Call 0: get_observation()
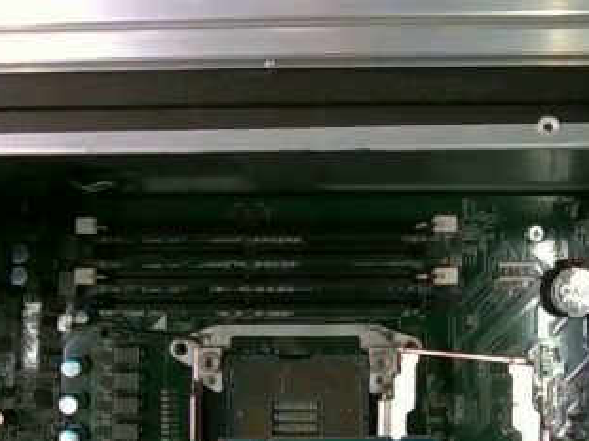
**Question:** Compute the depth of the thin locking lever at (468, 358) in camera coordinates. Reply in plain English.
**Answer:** Maybe 305 mm.

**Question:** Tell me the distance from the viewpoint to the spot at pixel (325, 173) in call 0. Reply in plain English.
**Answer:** I'd say 278 mm.

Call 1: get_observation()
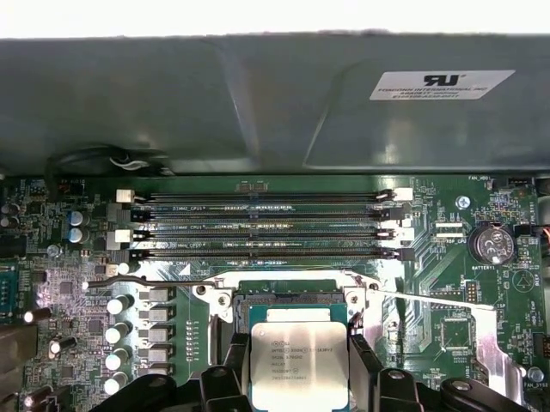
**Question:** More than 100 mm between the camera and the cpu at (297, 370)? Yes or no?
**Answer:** yes

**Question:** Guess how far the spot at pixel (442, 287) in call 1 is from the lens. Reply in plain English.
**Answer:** The spot at pixel (442, 287) in call 1 sits about 187 mm away.

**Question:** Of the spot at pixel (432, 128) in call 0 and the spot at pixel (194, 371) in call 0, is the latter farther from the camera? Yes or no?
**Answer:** yes

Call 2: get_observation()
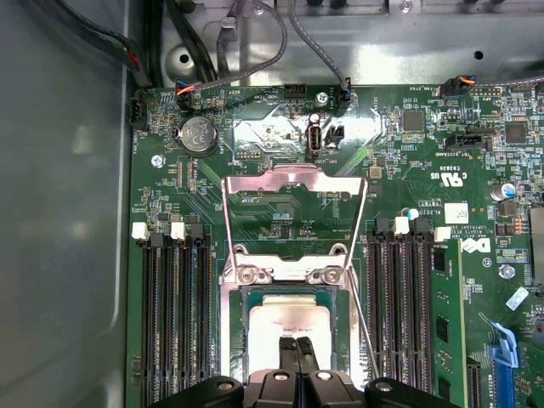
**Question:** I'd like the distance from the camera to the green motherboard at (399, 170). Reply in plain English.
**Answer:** 188 mm, roughly.

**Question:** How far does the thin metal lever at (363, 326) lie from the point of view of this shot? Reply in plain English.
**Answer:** About 180 mm from the camera.

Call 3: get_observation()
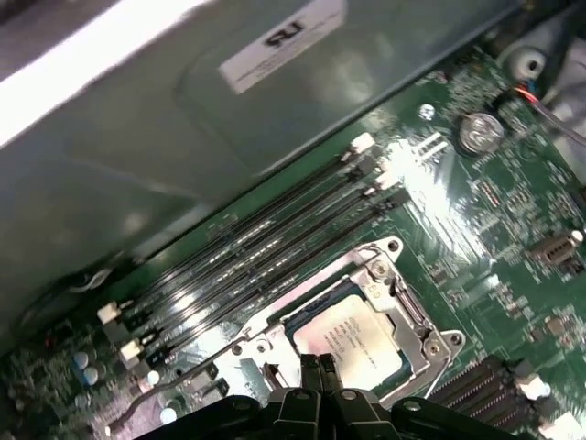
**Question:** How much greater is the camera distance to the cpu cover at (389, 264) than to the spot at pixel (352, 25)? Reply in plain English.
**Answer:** 86 mm, approximately.

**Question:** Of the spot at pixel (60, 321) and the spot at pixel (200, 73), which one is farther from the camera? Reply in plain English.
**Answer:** Farther: the spot at pixel (60, 321)

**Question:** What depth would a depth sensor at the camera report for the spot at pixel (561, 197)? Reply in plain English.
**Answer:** I'd say 178 mm.

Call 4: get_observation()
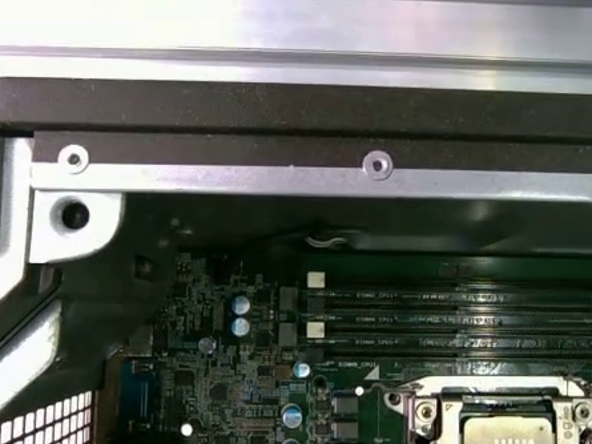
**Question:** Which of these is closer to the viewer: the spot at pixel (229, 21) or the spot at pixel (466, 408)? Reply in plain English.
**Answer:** The spot at pixel (466, 408) is closest.

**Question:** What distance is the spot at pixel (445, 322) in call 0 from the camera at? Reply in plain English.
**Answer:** It's about 309 mm away.

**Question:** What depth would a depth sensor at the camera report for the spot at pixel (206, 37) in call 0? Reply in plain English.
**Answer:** Looks like 338 mm.

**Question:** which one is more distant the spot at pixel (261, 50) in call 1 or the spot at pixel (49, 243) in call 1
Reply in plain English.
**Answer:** It's the spot at pixel (49, 243) in call 1.

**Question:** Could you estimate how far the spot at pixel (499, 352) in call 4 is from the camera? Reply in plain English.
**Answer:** Close to 226 mm.

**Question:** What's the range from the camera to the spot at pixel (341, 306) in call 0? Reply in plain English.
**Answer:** The camera is 308 mm from the spot at pixel (341, 306) in call 0.

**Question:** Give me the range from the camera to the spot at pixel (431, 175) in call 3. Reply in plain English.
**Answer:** Looks like 181 mm.

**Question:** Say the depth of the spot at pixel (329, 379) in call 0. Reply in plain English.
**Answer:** About 304 mm.

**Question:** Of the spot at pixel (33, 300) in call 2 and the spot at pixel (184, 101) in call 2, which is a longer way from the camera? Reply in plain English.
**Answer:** It would be the spot at pixel (184, 101) in call 2.

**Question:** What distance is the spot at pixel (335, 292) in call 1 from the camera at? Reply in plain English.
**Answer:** 184 mm, roughly.

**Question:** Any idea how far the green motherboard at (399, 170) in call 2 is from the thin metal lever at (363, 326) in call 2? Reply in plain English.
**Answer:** It's about 88 mm.

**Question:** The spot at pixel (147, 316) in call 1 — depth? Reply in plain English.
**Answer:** Estimated at 182 mm.

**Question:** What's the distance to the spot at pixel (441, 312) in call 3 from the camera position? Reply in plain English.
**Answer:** 179 mm, roughly.

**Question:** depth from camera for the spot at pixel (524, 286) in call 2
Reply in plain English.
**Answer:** Close to 182 mm.

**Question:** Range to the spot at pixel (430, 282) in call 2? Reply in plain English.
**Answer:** Roughly 177 mm from the viewpoint.

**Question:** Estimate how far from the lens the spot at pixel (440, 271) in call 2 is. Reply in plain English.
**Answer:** 168 mm.

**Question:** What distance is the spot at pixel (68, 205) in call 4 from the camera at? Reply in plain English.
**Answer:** Roughly 88 mm.

